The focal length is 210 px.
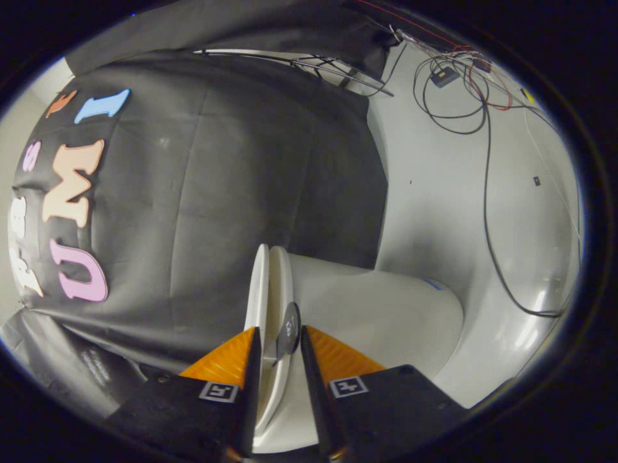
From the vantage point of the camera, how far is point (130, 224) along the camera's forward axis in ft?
1.602

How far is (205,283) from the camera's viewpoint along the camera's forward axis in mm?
567

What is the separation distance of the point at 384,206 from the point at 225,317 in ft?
2.269

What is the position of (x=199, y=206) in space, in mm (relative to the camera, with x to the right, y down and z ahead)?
(-312, -84, 533)

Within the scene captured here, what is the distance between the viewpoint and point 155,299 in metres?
0.526

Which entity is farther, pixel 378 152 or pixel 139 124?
pixel 378 152

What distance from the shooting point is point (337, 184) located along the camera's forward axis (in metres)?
0.629

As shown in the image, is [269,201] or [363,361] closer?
[363,361]

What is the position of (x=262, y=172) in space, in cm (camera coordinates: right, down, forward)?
(-13.0, -19.5, 56.3)

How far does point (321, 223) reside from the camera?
0.627 meters

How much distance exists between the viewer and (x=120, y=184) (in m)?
0.457

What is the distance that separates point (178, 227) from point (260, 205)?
0.853 ft

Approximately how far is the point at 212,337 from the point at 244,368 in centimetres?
69.3

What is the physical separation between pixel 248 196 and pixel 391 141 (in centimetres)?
57.4

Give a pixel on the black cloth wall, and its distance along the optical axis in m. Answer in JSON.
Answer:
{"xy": [224, 192], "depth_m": 0.544}

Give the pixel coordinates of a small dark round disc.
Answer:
(289,328)

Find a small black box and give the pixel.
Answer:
(443, 76)

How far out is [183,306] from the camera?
0.555 meters

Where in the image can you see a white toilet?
(379, 315)

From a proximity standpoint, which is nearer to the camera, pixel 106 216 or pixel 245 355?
pixel 245 355

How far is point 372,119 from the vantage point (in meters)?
0.784
